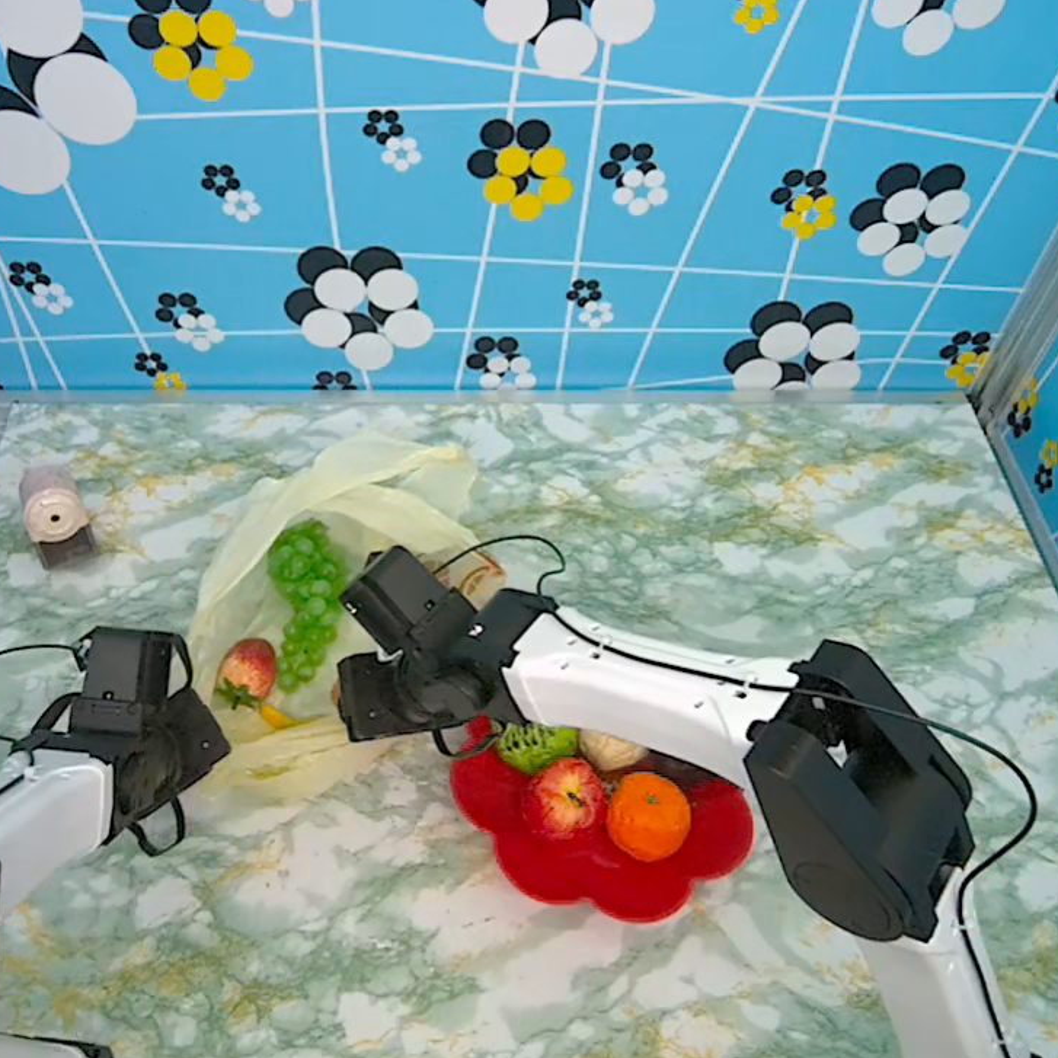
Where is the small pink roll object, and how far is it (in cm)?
(53, 504), 102.2 cm
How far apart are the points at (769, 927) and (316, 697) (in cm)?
42.7
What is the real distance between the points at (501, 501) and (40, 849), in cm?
66.2
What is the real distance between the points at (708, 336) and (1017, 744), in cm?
52.0
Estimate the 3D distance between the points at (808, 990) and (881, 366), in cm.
71.6
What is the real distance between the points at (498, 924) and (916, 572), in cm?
55.6
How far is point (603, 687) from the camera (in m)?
0.620
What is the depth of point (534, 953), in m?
0.847
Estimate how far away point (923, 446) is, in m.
1.183
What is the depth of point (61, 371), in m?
1.246
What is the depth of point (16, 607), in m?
1.053
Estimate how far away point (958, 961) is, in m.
0.574
